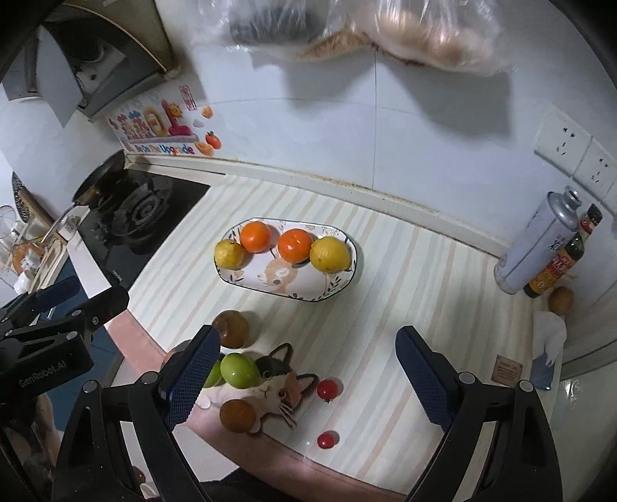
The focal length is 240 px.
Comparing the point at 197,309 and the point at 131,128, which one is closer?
the point at 197,309

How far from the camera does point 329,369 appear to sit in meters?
0.346

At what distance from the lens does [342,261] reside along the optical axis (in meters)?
0.388

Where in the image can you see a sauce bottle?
[558,258]

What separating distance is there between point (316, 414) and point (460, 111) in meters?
0.499

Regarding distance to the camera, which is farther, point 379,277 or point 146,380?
point 379,277

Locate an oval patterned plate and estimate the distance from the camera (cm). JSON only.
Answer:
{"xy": [266, 285], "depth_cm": 42.2}

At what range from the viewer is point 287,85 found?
0.343 metres

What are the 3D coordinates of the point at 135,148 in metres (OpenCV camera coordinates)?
(-0.807, -0.539, 0.813)

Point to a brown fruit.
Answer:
(561, 299)

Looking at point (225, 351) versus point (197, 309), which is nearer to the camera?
point (225, 351)

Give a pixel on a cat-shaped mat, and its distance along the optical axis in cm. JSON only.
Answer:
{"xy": [283, 390], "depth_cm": 33.6}

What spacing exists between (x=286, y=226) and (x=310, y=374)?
0.286 metres

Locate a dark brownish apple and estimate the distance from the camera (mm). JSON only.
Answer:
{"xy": [231, 328], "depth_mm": 345}

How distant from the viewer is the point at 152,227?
0.575m

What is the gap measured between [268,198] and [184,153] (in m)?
0.418

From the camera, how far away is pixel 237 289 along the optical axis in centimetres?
44.2

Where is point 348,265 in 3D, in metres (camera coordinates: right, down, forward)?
(0.069, 0.004, 0.399)

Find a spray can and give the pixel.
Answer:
[533, 247]

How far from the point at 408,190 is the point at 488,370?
37.0 centimetres

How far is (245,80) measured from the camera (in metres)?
0.360

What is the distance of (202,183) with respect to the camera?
650 millimetres

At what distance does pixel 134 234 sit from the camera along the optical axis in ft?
1.878
